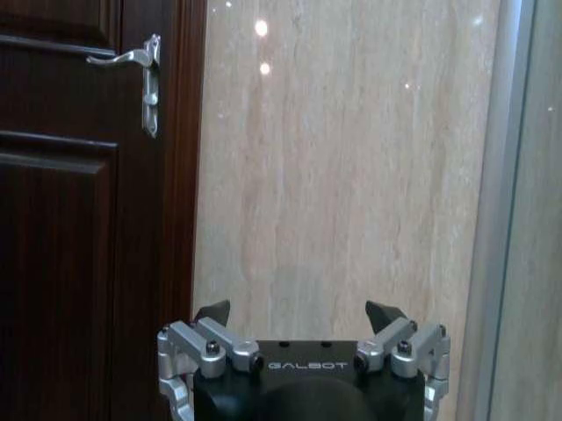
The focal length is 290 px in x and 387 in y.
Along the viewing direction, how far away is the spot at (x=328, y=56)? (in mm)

Maybe 479 millimetres.

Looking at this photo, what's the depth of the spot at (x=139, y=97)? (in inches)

Roughly 22.0 inches.

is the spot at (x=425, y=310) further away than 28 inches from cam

no

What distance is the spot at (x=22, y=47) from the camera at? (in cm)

Around 54.2 centimetres.

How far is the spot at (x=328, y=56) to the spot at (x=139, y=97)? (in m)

Straight line: 0.371 metres.

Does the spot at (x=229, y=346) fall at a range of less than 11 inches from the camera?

yes

